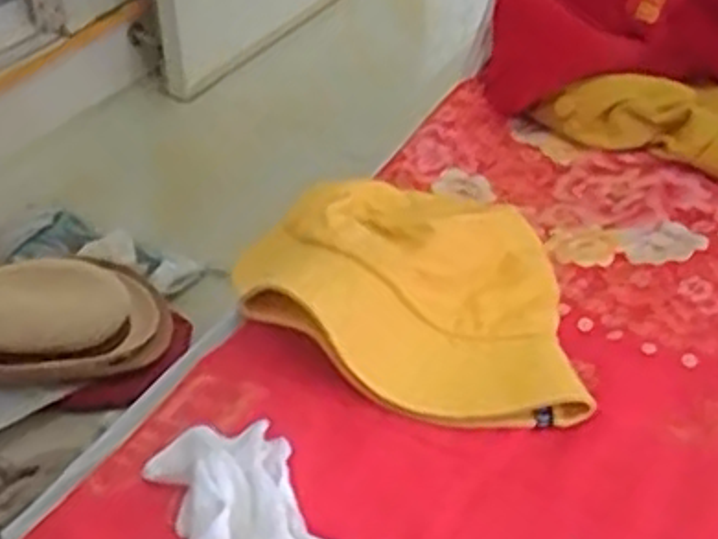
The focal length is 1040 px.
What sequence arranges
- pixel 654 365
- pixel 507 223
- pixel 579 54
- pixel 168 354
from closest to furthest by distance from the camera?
pixel 654 365 < pixel 507 223 < pixel 579 54 < pixel 168 354

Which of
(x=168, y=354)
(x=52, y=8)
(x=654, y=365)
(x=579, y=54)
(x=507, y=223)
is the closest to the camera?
(x=654, y=365)

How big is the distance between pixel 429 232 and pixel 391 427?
0.125m

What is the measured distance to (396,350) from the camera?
2.023 feet

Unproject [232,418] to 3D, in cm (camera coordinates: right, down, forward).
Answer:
(-7.2, 8.7, 61.7)

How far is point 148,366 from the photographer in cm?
134.7

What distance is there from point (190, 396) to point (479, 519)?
0.633 feet

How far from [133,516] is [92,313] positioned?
2.735ft

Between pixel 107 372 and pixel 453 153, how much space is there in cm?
70.6

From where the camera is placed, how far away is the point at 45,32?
177.1 centimetres

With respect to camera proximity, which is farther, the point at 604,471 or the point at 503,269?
the point at 503,269

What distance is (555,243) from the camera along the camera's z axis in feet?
2.376

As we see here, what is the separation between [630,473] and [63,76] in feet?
5.085

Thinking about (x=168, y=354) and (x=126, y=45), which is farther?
(x=126, y=45)

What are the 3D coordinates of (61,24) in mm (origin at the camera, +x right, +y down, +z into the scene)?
(-472, -393, 1764)

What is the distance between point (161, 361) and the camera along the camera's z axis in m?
1.362

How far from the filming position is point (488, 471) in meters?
0.568

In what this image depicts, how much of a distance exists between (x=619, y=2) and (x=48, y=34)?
46.83 inches

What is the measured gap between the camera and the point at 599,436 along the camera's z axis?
0.587 meters

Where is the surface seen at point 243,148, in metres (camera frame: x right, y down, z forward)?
(-0.195, -0.209, 1.843)

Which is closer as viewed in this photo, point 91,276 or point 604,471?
point 604,471

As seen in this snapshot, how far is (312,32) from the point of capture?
6.039ft

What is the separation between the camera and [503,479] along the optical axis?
1.842 feet
